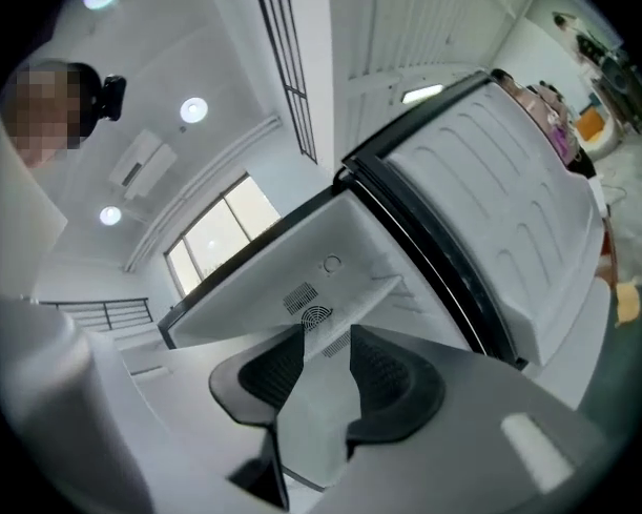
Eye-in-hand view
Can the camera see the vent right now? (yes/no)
yes
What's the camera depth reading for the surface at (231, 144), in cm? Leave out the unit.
299.9
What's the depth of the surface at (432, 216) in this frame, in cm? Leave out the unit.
15.3
